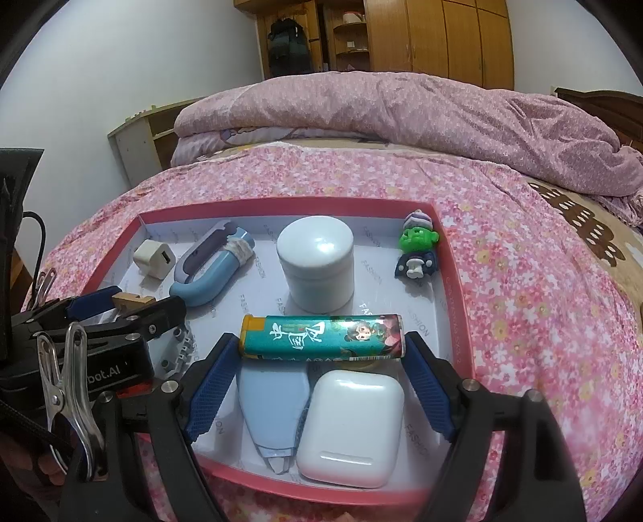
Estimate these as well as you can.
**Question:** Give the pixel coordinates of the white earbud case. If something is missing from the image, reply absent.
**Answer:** 354,426

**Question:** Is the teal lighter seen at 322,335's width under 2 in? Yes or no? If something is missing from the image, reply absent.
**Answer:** yes

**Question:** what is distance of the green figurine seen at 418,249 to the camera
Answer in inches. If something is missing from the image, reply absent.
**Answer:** about 5.8 in

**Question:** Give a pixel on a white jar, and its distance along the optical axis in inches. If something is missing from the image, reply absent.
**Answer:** 318,261, 4.6 in

